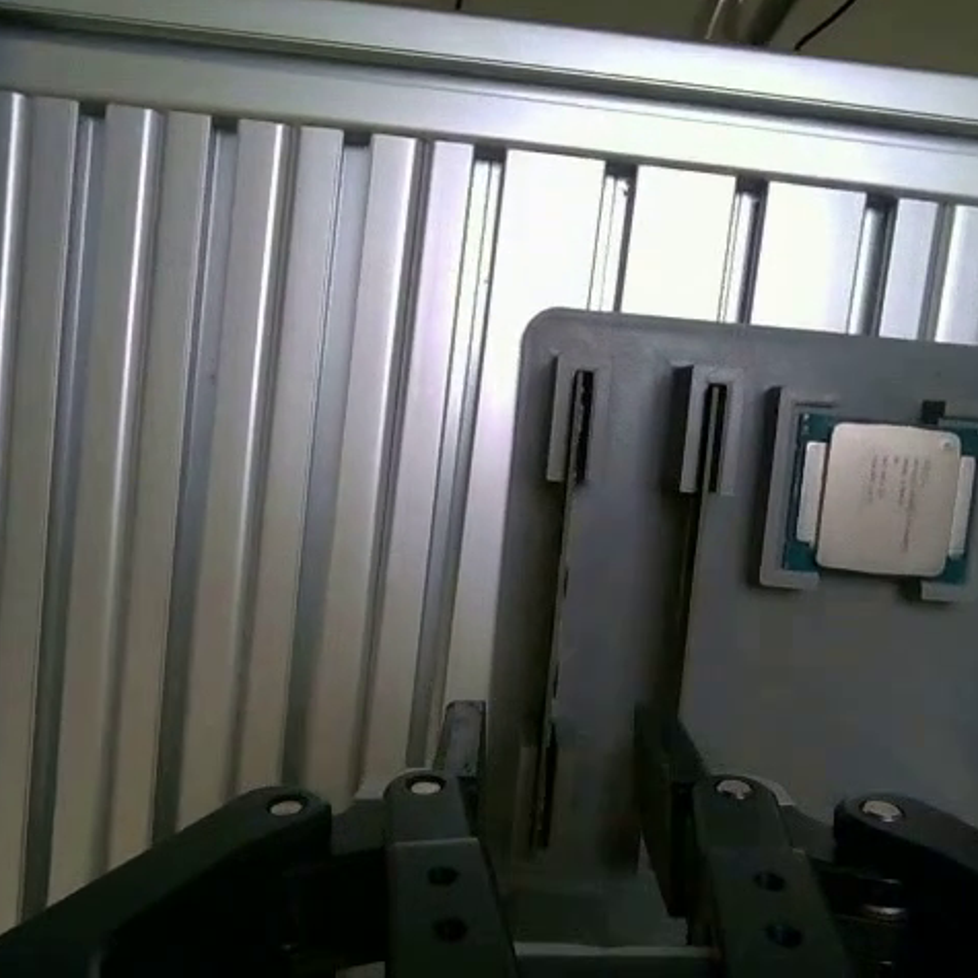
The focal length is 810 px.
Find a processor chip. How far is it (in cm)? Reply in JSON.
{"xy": [888, 519], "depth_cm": 22.8}
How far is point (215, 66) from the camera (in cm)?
24.0
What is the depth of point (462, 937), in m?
0.076
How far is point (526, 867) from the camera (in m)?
0.250
